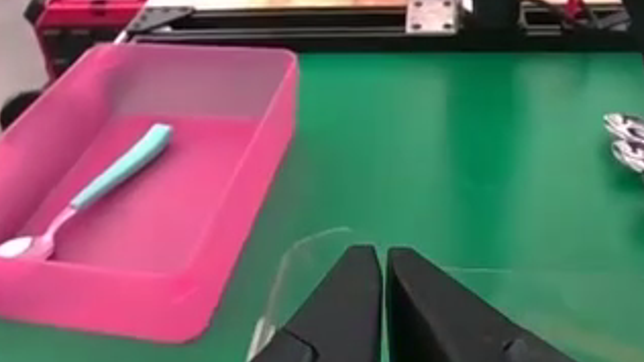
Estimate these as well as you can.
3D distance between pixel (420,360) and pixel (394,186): 41.1 cm
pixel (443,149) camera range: 51.9 cm
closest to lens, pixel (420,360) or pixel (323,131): Pixel (420,360)
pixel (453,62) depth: 62.3 cm
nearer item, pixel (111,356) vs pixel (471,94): Pixel (111,356)
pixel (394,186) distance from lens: 49.0 cm
